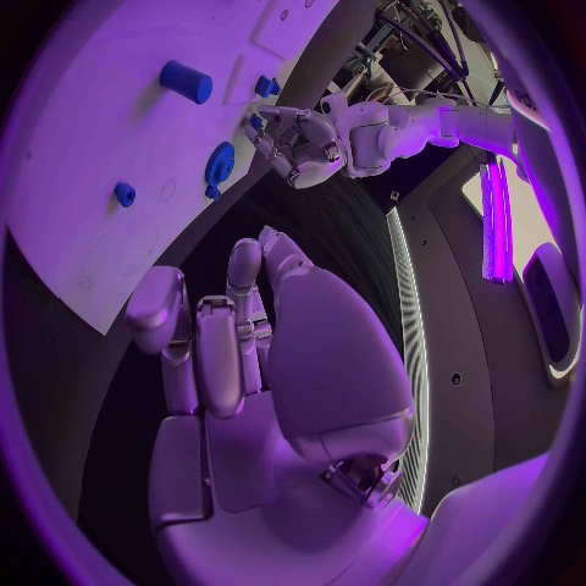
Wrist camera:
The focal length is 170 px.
**Is the spot at [222, 164] more than 12 cm from where the picture was taken? Return a boolean.**
true

**Please give distance of the spot at [193, 187] from the spot at [236, 184]. I need it in cm.**
19.9 cm

**Work out how far the spot at [148, 255] is from the camera's viewpoint. I need it in cm.**
17.1 cm

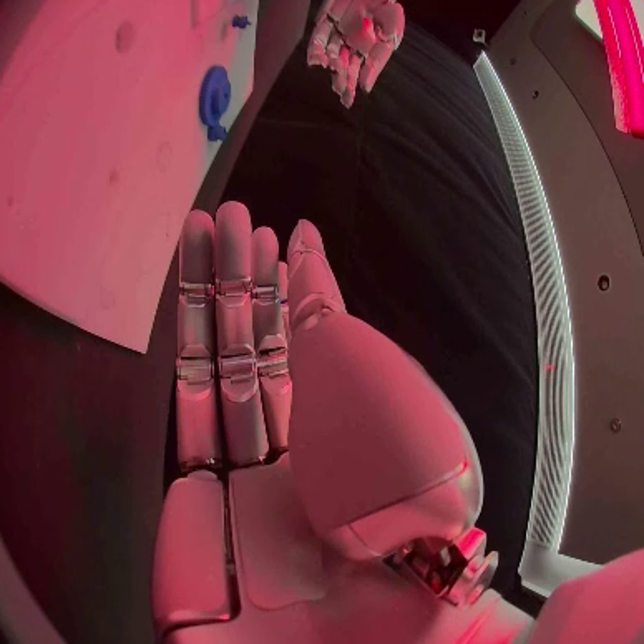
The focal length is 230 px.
**Is the spot at [453, 216] more than 46 cm from where the picture was taken? Return a boolean.**
true

**Please give distance of the spot at [498, 284] from the spot at [432, 97]. I need it in cm.**
109.0 cm

**Work out how far the spot at [180, 200] is from the camera's viewpoint. I need it in cm.**
22.2 cm

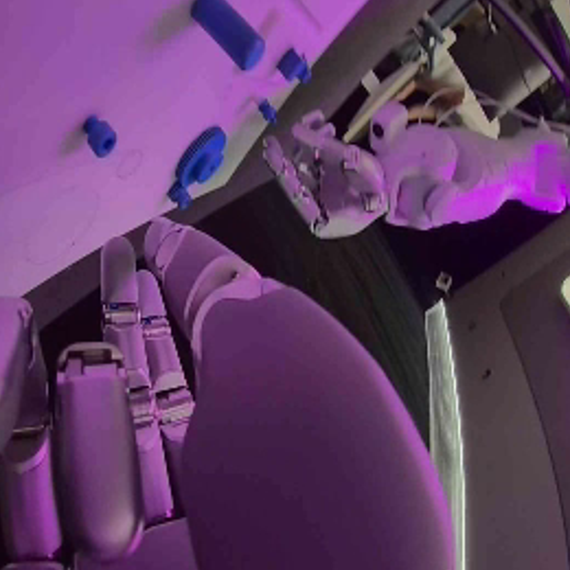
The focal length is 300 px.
**Is the spot at [422, 248] more than 400 cm from where the picture was taken? Return a boolean.**
false

**Please give distance of the spot at [66, 115] from the spot at [82, 156]. I need it in cm.**
3.4 cm

**Work out how far the spot at [71, 47] is from the camera's viewpoint. I need it in cm.**
9.2 cm

